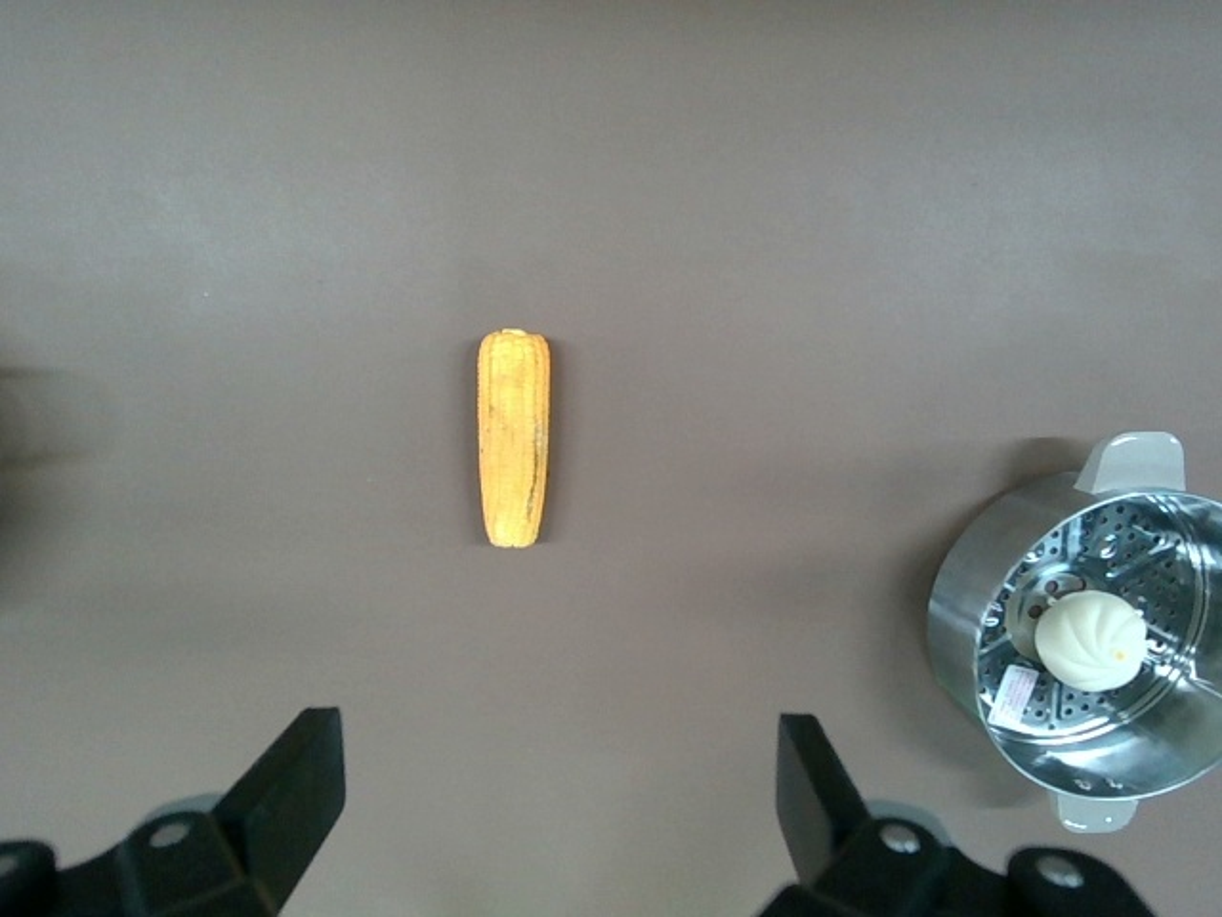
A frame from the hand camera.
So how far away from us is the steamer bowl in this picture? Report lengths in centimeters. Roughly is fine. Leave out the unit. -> 54
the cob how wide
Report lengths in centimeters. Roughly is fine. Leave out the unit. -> 5
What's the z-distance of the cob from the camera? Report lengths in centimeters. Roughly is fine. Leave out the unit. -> 51
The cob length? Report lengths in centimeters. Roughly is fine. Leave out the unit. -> 15
